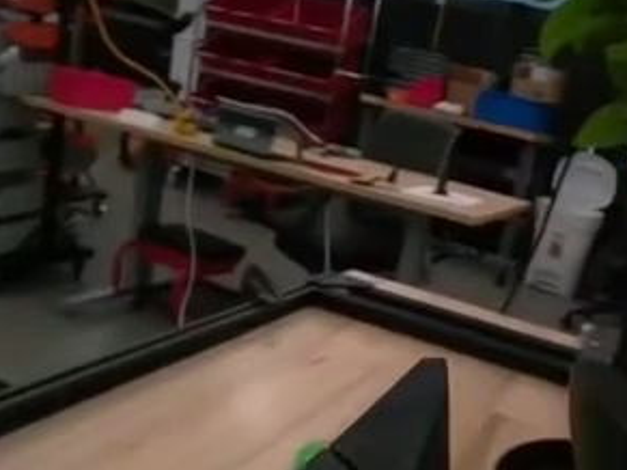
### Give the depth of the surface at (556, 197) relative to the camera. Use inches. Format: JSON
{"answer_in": 145}

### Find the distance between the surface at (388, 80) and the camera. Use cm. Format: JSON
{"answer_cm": 429}

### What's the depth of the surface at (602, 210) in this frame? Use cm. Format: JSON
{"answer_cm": 360}

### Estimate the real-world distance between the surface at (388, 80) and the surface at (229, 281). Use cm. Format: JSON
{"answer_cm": 173}

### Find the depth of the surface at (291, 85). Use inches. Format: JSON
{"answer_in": 175}

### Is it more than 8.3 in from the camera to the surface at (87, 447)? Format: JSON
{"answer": true}

